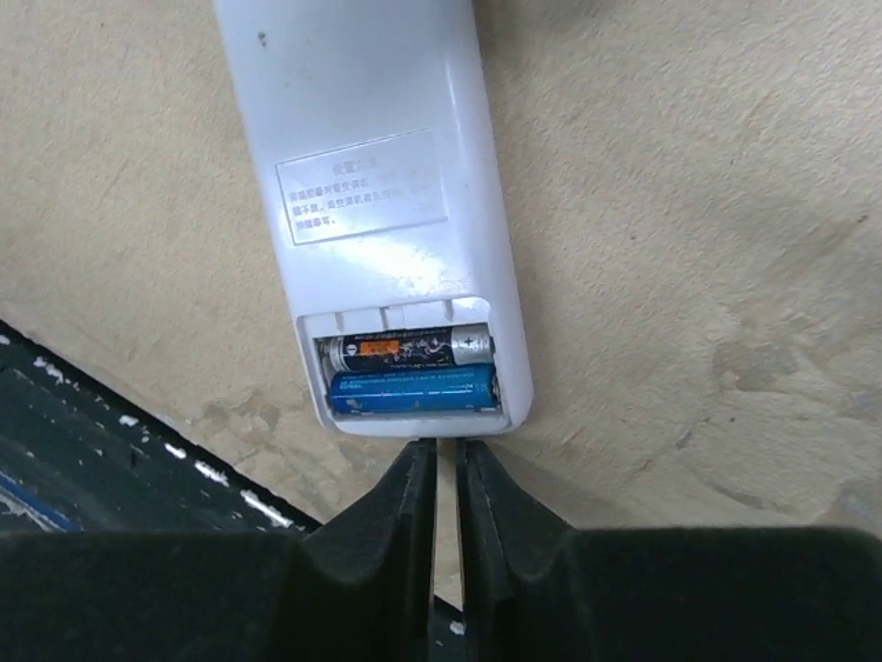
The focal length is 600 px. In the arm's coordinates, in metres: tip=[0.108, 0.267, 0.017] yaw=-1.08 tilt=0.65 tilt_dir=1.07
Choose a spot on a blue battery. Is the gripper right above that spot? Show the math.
Blue battery: at (441, 389)
Where the gripper would land: (458, 433)
Gap right in the picture ~ 0.002 m
Gap up in the picture ~ 0.018 m
Picture right, in the arm's axes = (cos(yaw), sin(yaw)) = (cos(-1.08), sin(-1.08)) = (0.471, -0.882)
Picture up, in the arm's axes = (-sin(yaw), cos(yaw)) = (0.882, 0.471)
Move = gap right * picture right + gap up * picture up = 0.002 * (0.471, -0.882) + 0.018 * (0.882, 0.471) = (0.017, 0.007) m
Goal = tip + move = (0.108, 0.267) + (0.017, 0.007) = (0.125, 0.274) m
Length of the move = sqrt(0.017**2 + 0.007**2) = 0.018 m
Lined up (within 0.02 m)? 0.018 < 0.02, so yes
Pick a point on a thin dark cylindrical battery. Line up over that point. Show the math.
Thin dark cylindrical battery: at (445, 345)
Where the gripper would land: (458, 433)
Gap right in the picture ~ 0.002 m
Gap up in the picture ~ 0.027 m
Picture right, in the arm's axes = (cos(yaw), sin(yaw)) = (cos(-1.08), sin(-1.08)) = (0.471, -0.882)
Picture up, in the arm's axes = (-sin(yaw), cos(yaw)) = (0.882, 0.471)
Move = gap right * picture right + gap up * picture up = 0.002 * (0.471, -0.882) + 0.027 * (0.882, 0.471) = (0.025, 0.011) m
Goal = tip + move = (0.108, 0.267) + (0.025, 0.011) = (0.133, 0.278) m
Length of the move = sqrt(0.025**2 + 0.011**2) = 0.027 m
Already lined up (within 0.02 m)? 0.027 >= 0.02, so no
